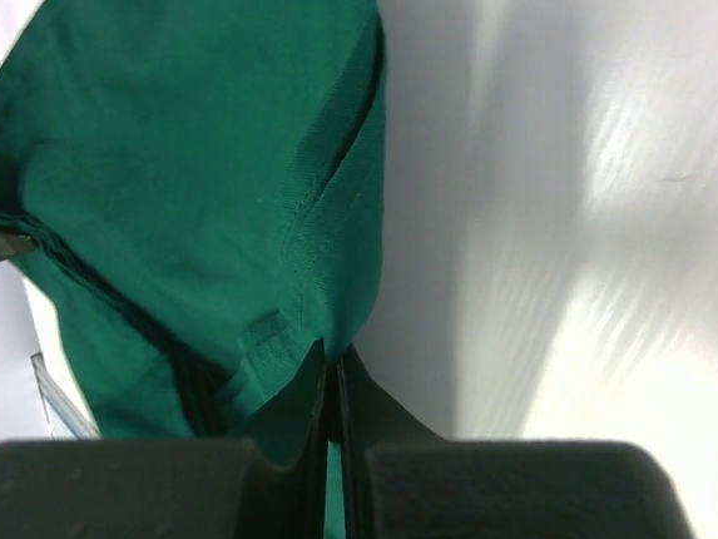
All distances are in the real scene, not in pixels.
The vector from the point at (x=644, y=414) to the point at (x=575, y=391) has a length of 21 mm.
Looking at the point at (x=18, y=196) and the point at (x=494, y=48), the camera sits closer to the point at (x=494, y=48).
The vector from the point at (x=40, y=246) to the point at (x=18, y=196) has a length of 32 mm.
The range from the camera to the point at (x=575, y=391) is 168 mm.
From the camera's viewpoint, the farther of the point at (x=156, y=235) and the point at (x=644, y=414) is the point at (x=156, y=235).
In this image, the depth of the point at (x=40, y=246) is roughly 283 mm.
